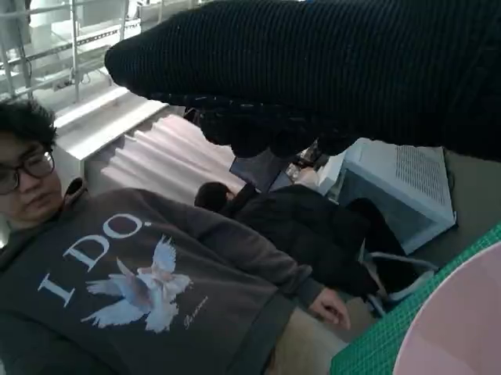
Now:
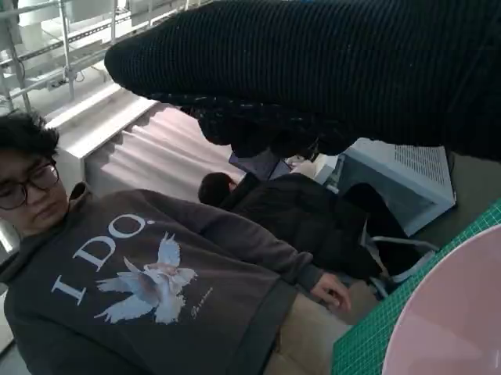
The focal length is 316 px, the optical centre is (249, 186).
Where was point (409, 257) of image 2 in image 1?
[406, 275]
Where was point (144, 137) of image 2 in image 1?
[146, 142]
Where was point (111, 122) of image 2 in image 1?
[114, 125]
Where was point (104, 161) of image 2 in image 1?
[104, 164]
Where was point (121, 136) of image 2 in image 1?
[123, 140]
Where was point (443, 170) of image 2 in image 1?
[444, 189]
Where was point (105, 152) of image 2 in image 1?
[106, 155]
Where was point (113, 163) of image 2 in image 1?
[113, 167]
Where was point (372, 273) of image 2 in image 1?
[369, 290]
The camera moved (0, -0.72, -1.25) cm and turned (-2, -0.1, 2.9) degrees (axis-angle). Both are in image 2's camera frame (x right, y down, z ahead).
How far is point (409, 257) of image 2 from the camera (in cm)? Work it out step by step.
Match in image 1: (406, 275)
Lens distortion: small
Corrected for the turn = (406, 275) rotated by (2, 0.1, -2.9) degrees = (409, 255)
Shift in y = 255 − 257 = -2 px, too small to triangulate
Estimated depth ≈ 163.0 cm
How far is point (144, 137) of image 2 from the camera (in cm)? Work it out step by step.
Match in image 1: (146, 142)
Lens distortion: small
Corrected for the turn = (146, 142) rotated by (2, 0.1, -2.9) degrees = (144, 136)
Shift in y = 136 − 137 = -1 px, too small to triangulate
Estimated depth ≈ 385.8 cm
